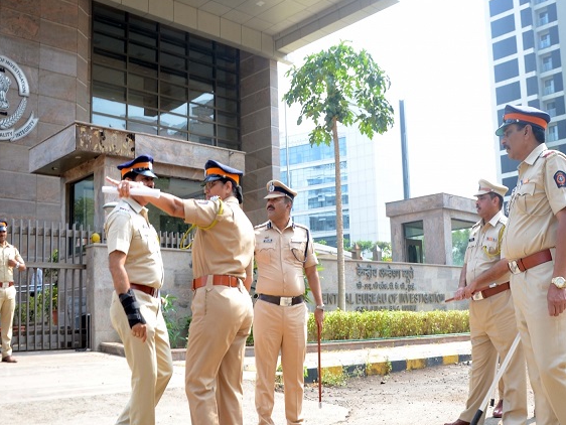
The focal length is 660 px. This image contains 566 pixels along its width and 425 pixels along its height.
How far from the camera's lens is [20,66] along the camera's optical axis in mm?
20404

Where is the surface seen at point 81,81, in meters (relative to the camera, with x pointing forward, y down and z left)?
(21.91, -4.32, 6.63)

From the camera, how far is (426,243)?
23177 millimetres

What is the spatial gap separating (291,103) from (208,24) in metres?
8.03

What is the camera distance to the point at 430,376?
9.47m

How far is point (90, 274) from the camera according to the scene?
1167cm

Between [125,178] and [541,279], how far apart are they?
3.00 meters

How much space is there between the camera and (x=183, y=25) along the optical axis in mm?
24347

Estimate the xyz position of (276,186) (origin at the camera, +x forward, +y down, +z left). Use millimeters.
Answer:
(5797, -226, 57)

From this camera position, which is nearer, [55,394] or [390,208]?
[55,394]

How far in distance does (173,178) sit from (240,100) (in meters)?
9.54

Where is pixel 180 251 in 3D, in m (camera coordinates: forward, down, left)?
(13.01, 0.77, 2.02)

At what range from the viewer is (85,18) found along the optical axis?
22.4 m

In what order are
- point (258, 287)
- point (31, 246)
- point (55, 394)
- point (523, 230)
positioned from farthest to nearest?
point (31, 246) > point (55, 394) > point (258, 287) > point (523, 230)

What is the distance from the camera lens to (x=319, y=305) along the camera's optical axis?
19.6 feet

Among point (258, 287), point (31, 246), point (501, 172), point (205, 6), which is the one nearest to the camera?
point (258, 287)

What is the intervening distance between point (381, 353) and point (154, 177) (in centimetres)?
689

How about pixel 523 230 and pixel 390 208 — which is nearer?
pixel 523 230

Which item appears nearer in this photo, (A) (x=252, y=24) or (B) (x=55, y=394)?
(B) (x=55, y=394)

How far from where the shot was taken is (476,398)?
18.7 feet

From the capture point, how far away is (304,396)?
7.71 metres

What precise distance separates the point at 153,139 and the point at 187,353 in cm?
1365

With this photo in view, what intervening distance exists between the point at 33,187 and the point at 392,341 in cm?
1233
